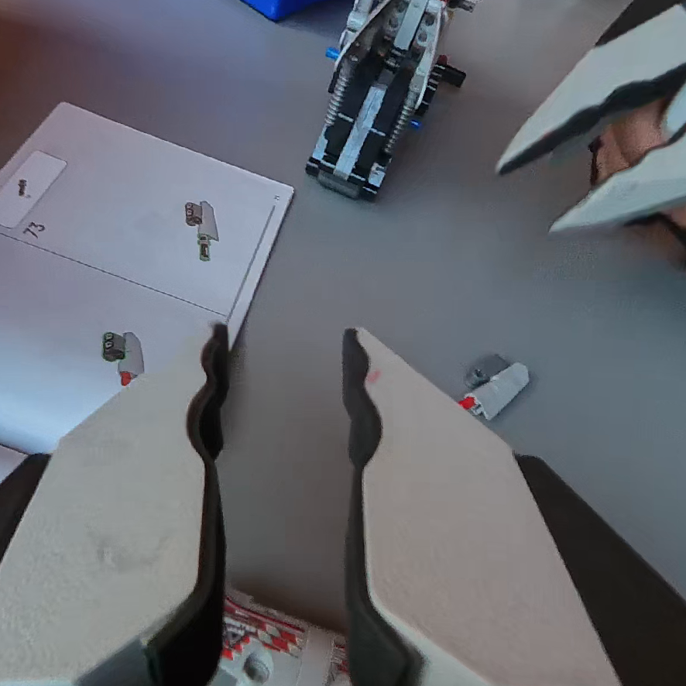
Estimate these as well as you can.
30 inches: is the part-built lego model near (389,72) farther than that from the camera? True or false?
False.
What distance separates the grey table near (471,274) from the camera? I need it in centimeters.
34.3 centimeters.
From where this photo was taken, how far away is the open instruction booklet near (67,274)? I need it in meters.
0.248 meters.
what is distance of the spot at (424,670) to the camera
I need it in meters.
0.065 meters.
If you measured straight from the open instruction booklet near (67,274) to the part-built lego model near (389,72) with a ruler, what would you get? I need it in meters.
0.183 meters.
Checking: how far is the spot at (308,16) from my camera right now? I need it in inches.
18.2 inches.
